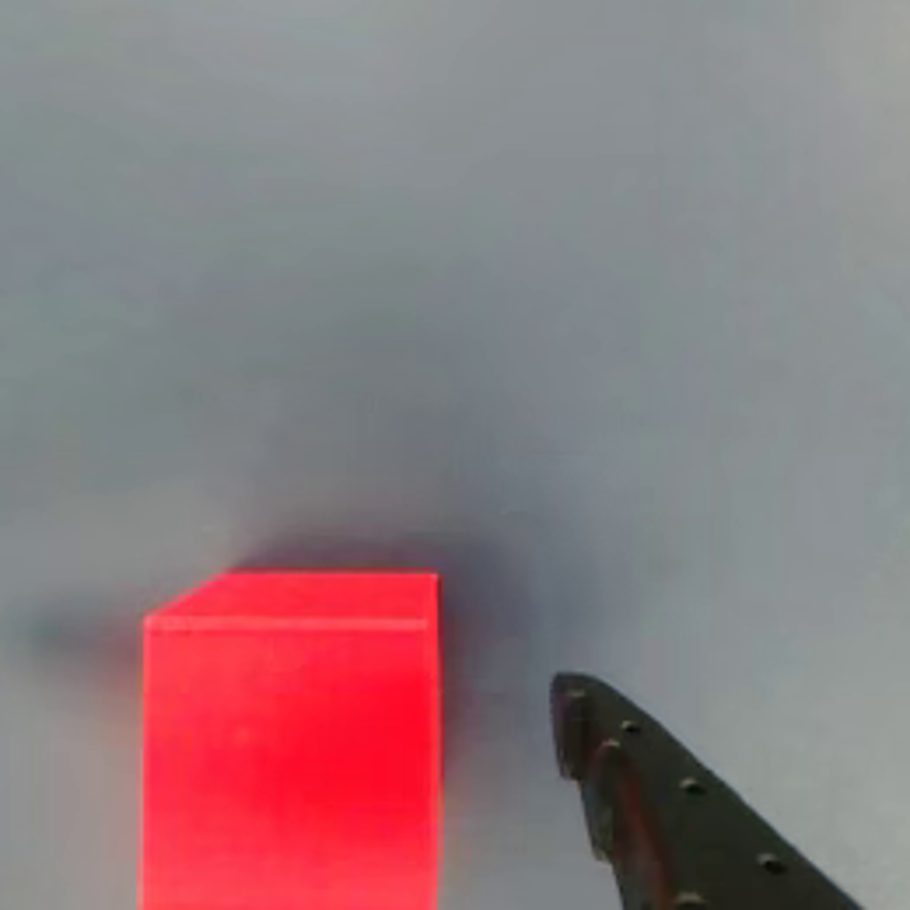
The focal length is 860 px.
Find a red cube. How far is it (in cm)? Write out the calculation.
Location: (288, 680)
Endpoints: (145, 750), (439, 750)
Span in pixels = 439 − 145 = 294 px
Physical span ≈ 3.5 cm
Distance from the camera = focal length × physical span ÷ span in pixels = 860 × 3.5 ÷ 294 = 10.2 cm
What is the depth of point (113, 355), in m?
0.14
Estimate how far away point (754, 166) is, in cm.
14.2
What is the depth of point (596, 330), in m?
0.14
